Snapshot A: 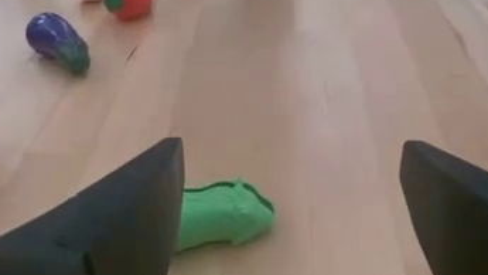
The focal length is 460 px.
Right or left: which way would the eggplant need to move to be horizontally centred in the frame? right
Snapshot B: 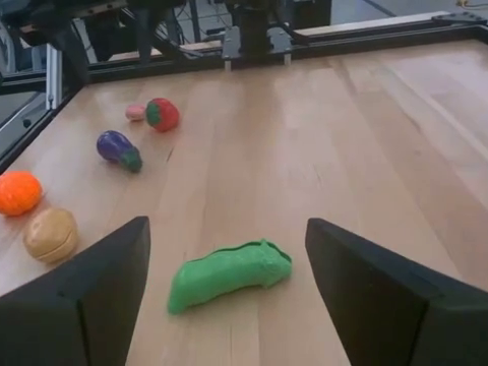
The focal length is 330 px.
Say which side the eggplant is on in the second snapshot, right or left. left
